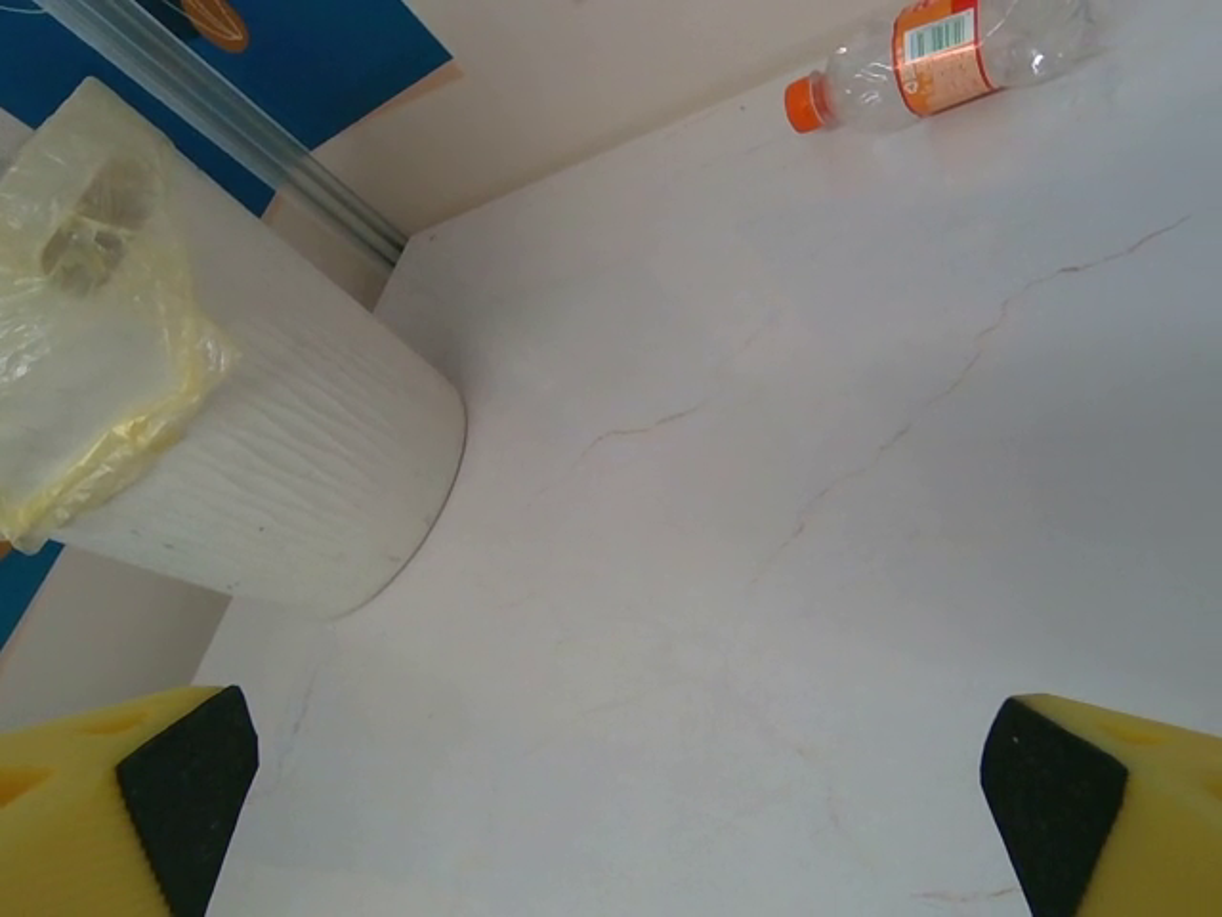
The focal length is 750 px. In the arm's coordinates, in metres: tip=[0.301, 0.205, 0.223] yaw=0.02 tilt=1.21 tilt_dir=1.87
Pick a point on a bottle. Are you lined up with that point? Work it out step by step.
Bottle: pixel (948, 52)
Spot straight below the gripper: (1027, 906)
Error right in the image ≈ 0.088 m (as if seen from straight overhead; perspective puts the point's pixel left of the landing spot)
Error up in the image ≈ 0.353 m
Image right, in the arm's axes = (cos(yaw), sin(yaw)) = (cos(0.02), sin(0.02)) = (1.000, 0.020)
Image up, in the arm's axes = (-sin(yaw), cos(yaw)) = (-0.020, 1.000)
Move = error right * image right + error up * image up = 0.088 * (1.000, 0.020) + 0.353 * (-0.020, 1.000) = (0.081, 0.355) m
New position = tip + move = (0.301, 0.205) + (0.081, 0.355) = (0.382, 0.560) m
Distance to move = sqrt(0.081^2 + 0.355^2) = 0.364 m
Lined up (within 0.02 m)? 0.364 >= 0.02, so no
